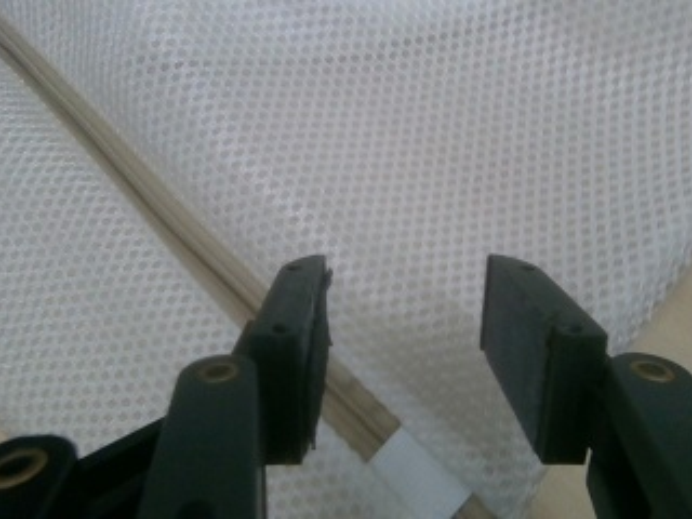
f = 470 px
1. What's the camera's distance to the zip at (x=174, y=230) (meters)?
0.167 m
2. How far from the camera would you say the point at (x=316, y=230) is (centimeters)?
15.7 cm
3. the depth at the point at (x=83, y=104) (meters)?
0.190 m
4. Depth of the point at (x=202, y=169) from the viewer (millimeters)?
168 mm
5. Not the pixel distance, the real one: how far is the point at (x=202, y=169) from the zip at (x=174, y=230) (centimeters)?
2.4 cm
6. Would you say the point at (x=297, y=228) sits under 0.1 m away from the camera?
no
